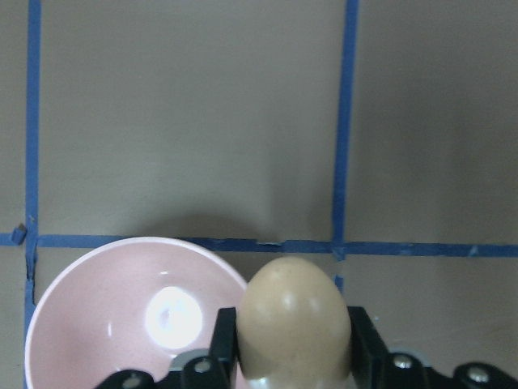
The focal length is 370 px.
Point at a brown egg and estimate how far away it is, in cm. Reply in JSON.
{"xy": [293, 316], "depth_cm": 13.1}
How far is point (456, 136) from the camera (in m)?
0.299
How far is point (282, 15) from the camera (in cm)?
29.5
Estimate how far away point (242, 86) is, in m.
0.297
